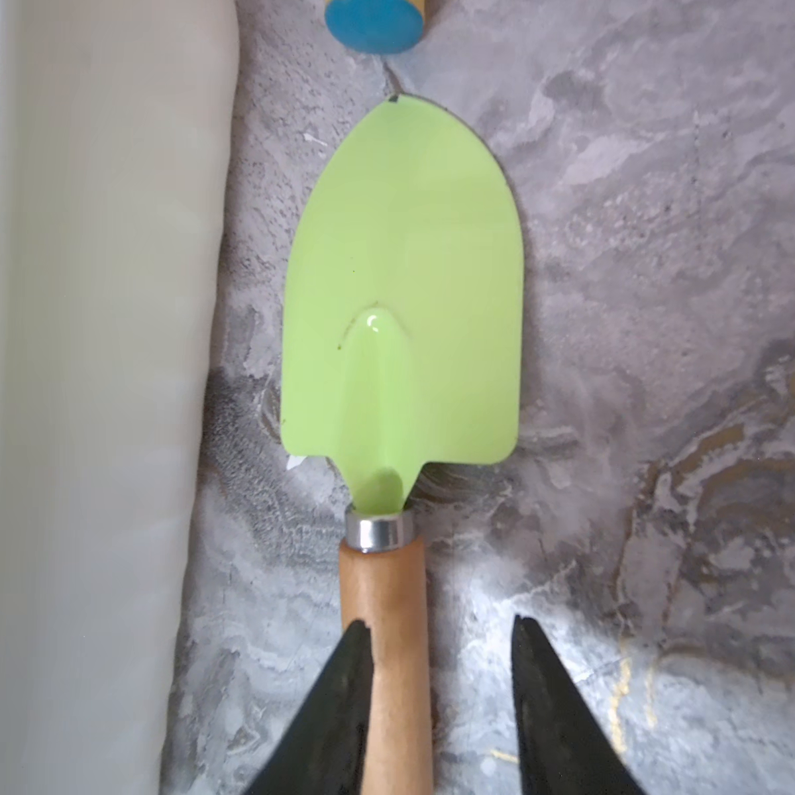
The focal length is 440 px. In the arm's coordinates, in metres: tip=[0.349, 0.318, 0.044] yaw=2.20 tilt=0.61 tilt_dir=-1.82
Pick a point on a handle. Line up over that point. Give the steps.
Handle: pixel (381, 578)
Where the gripper would land: (491, 591)
Gap right in the picture ~ -0.019 m
Gap up in the picture ~ 0.009 m
Picture right, in the arm's axes = (cos(yaw), sin(yaw)) = (cos(2.20), sin(2.20)) = (-0.589, 0.808)
Picture up, in the arm's axes = (-sin(yaw), cos(yaw)) = (-0.808, -0.589)
Move = gap right * picture right + gap up * picture up = -0.019 * (-0.589, 0.808) + 0.009 * (-0.808, -0.589) = (0.004, -0.021) m
New position = tip + move = (0.349, 0.318) + (0.004, -0.021) = (0.353, 0.297) m
Length of the move = sqrt(0.004**2 + (-0.021)**2) = 0.021 m
Lined up before moving (within 0.02 m)? 0.021 >= 0.02, so no
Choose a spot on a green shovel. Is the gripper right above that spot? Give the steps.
Green shovel: pixel (408, 260)
Where the gripper would land: (491, 591)
Gap right in the picture ~ -0.019 m
Gap up in the picture ~ 0.083 m
Picture right, in the arm's axes = (cos(yaw), sin(yaw)) = (cos(2.20), sin(2.20)) = (-0.589, 0.808)
Picture up, in the arm's axes = (-sin(yaw), cos(yaw)) = (-0.808, -0.589)
Move = gap right * picture right + gap up * picture up = -0.019 * (-0.589, 0.808) + 0.083 * (-0.808, -0.589) = (-0.056, -0.064) m
New position = tip + move = (0.349, 0.318) + (-0.056, -0.064) = (0.293, 0.254) m
Length of the move = sqrt((-0.056)**2 + (-0.064)**2) = 0.085 m
Lined up (within 0.02 m)? 0.085 >= 0.02, so no
